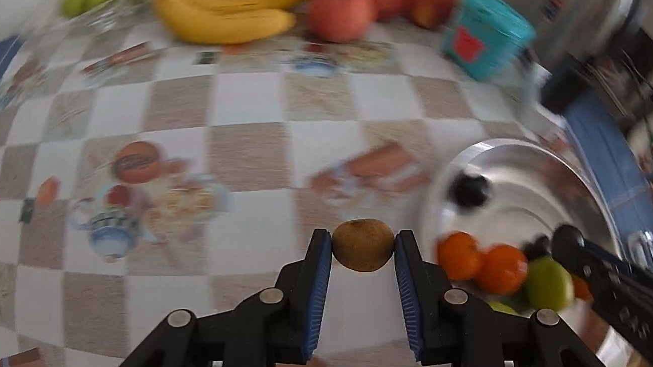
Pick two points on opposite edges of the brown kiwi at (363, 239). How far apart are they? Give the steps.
Physical size ≈ 2.2 cm
Endpoints: (363, 219), (363, 272)
Size in pixels = 272 − 219 = 53 px
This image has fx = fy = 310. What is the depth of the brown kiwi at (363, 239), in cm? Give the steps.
Depth = focal length × physical size ÷ size in pixels = 310 × 2.2 ÷ 53 = 12.9 cm
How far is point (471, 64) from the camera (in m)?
0.35
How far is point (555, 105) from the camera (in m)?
0.31
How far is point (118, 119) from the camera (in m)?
0.22
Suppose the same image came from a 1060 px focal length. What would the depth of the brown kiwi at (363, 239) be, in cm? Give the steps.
Depth = focal length × physical size ÷ size in pixels = 1060 × 2.2 ÷ 53 = 44.0 cm
